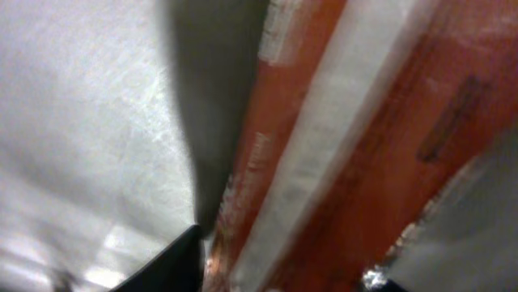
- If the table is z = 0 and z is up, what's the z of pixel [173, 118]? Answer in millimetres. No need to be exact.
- 0 mm
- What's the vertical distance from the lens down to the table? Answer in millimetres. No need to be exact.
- 64 mm
